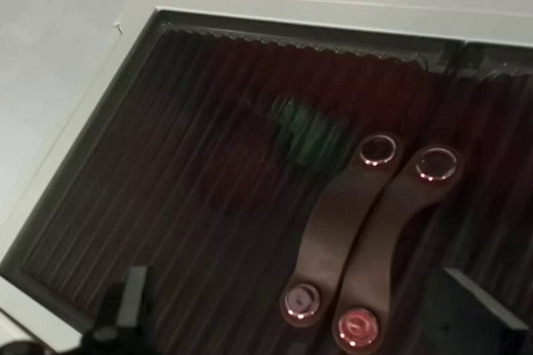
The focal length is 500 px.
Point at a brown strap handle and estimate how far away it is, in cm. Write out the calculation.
Pixel: (351, 194)
Edges: (289, 323), (383, 134)
Apparent size = sqrt((383 - 289)**2 + (323 - 134)**2) = 211 px
Actual size ~ 9.5 cm
Distance = focal length * actual size / apparent size = 500 * 9.5 / 211 = 22.5 cm
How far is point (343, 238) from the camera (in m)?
0.205
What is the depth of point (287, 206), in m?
0.242
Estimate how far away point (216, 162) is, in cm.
27.2
